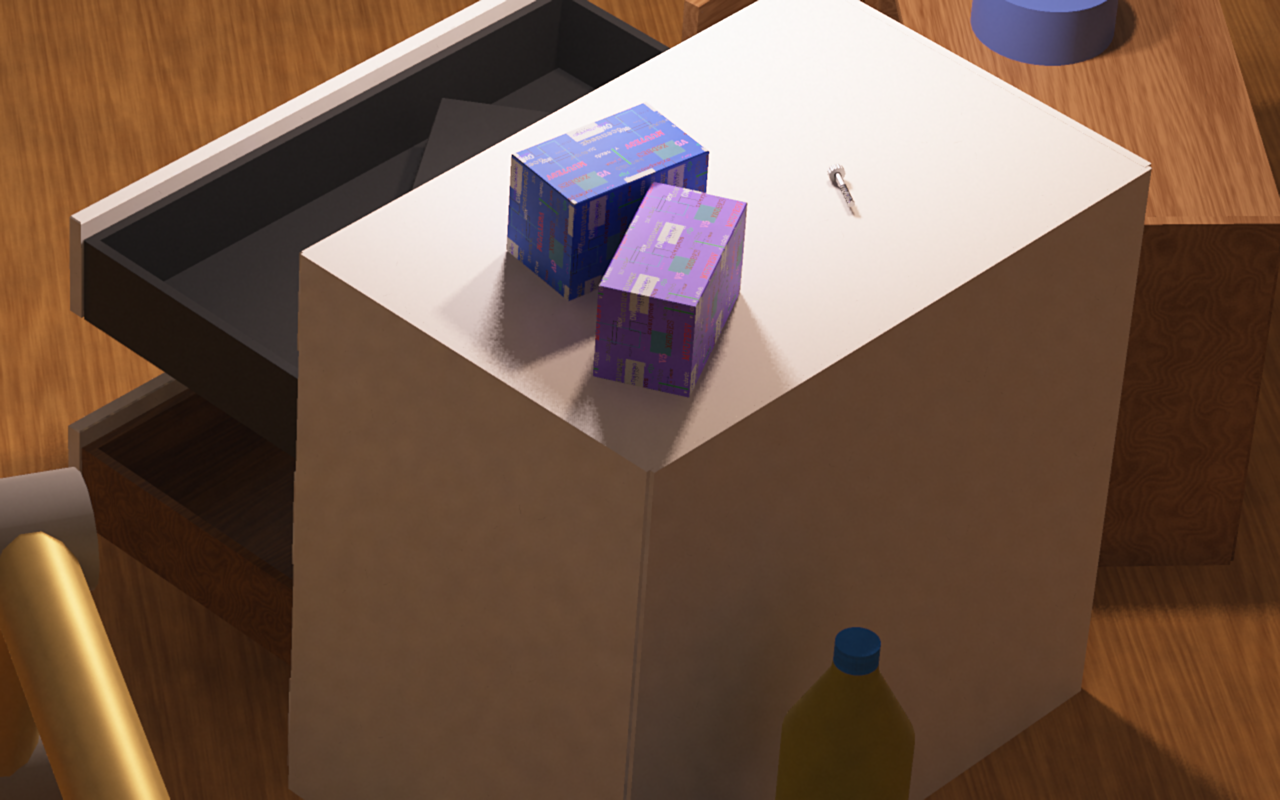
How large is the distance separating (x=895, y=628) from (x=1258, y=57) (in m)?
1.085

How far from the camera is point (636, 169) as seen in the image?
365.4 centimetres

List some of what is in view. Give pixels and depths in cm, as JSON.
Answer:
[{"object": "box", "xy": [593, 192], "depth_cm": 363.1}]

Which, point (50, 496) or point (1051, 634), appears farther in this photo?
point (1051, 634)

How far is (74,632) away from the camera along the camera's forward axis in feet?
11.497

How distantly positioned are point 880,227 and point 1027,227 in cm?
9.9

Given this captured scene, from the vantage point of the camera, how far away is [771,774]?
3822 mm

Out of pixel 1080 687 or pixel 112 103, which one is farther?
pixel 112 103

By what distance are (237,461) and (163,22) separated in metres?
0.732

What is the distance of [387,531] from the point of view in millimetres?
3756

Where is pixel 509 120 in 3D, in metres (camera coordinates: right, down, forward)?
(-0.094, -0.201, 4.065)

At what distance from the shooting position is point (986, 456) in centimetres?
384.0

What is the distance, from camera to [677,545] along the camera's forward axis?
359.1 cm

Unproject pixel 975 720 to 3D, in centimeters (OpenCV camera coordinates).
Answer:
(23.8, 22.8, 400.7)

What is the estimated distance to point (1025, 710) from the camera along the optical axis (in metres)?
4.058

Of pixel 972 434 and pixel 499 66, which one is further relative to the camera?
pixel 499 66

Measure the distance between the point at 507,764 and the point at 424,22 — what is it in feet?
3.718

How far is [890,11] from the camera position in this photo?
4421 millimetres
